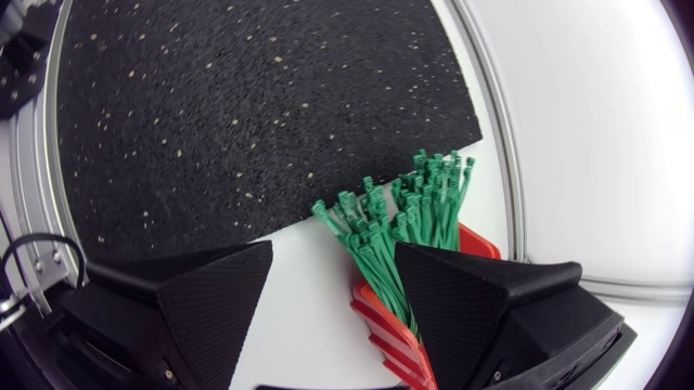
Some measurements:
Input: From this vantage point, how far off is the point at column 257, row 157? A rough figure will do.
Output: 223 millimeters
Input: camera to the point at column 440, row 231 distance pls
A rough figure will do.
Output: 224 millimeters
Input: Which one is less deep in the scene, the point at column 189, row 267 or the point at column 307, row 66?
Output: The point at column 189, row 267
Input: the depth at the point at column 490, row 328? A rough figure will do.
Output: 43 millimeters
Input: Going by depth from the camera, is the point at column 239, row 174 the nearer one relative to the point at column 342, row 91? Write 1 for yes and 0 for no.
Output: 1
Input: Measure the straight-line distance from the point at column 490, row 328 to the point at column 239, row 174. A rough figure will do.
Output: 219 millimeters
